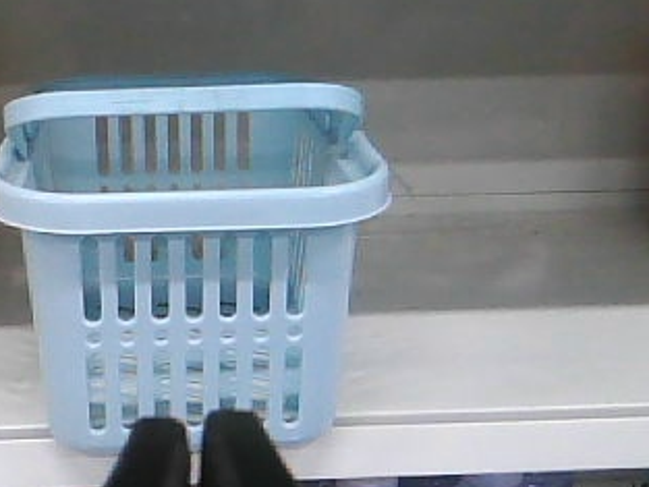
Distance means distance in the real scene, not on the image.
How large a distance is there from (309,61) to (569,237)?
0.256 metres

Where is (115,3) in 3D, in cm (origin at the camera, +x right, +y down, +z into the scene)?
(-16.9, -19.5, 81.3)

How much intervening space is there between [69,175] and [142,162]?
0.169 feet

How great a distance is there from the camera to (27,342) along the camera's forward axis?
64.6cm

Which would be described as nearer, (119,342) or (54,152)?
(119,342)

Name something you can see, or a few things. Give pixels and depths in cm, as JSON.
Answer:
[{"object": "basket", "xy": [177, 202], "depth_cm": 45.9}]

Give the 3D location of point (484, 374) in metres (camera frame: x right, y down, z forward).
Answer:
(0.096, 0.080, 0.642)

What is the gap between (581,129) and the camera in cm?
91.7

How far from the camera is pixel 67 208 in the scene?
0.450m

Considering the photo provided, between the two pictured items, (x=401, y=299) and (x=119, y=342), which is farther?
(x=401, y=299)

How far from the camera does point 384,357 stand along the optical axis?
65.7 cm

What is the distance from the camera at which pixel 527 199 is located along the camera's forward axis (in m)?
0.925

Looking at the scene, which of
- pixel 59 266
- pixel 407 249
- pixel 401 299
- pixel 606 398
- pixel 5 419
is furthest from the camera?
pixel 407 249

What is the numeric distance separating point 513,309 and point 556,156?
236mm

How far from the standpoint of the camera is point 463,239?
0.855 meters

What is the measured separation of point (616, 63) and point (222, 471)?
33.91 inches

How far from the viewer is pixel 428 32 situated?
867 millimetres

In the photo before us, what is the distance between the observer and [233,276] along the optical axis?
1.614 feet
